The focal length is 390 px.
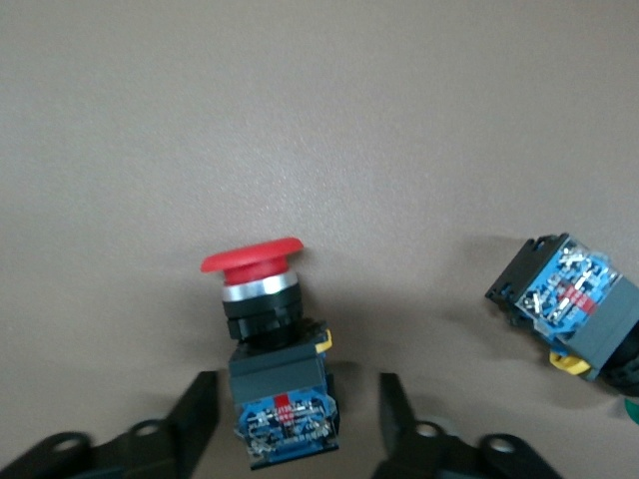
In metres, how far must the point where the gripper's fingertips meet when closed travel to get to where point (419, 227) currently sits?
0.086

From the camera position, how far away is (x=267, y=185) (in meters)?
0.164

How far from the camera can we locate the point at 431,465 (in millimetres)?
94

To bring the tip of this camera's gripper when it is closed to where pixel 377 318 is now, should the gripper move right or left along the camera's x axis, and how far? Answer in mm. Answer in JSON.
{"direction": "right", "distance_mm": 34}

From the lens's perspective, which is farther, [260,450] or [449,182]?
[449,182]

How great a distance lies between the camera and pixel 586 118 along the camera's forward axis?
16.7 cm

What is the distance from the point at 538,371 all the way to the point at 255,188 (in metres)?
0.144

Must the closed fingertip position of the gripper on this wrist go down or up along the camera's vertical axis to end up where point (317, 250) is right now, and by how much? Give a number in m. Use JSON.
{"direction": "up", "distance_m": 0.059}

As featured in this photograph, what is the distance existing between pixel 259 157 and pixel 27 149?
3.87 inches

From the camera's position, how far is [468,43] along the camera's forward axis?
16.7 centimetres

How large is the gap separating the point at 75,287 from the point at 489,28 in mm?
210

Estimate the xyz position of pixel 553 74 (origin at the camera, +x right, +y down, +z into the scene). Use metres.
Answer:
(0.101, -0.074, 0.168)

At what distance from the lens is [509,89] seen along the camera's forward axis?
167 mm

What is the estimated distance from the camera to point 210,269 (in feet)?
0.454

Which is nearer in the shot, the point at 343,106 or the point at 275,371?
the point at 275,371

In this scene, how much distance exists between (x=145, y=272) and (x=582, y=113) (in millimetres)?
200

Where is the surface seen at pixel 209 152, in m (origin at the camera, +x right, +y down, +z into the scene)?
(-0.048, -0.039, 0.164)

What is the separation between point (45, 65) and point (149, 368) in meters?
0.136

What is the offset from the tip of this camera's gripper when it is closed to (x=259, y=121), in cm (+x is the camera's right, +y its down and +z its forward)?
(-1.7, -11.4, 0.0)

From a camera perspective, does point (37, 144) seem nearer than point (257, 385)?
No

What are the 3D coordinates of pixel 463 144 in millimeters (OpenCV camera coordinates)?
(61, -43, 166)

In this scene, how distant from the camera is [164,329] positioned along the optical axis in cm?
16.1

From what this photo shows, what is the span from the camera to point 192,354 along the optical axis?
16.1cm

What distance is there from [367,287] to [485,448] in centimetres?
7.5

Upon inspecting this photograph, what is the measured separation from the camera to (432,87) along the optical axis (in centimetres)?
16.6
